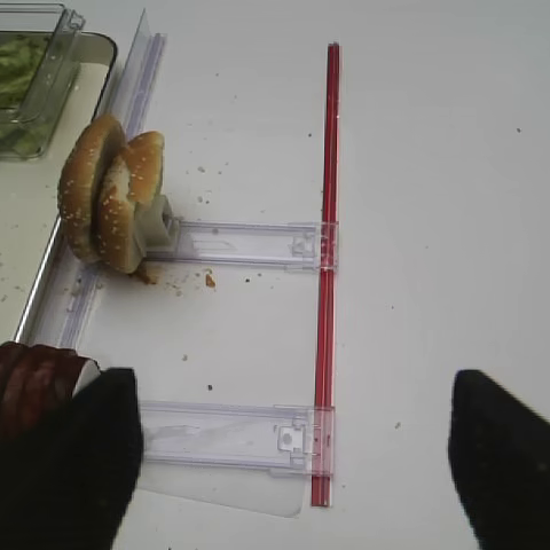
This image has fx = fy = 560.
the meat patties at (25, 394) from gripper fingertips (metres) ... 0.20
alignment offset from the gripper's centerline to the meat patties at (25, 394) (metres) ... left by 0.13 / down by 0.09
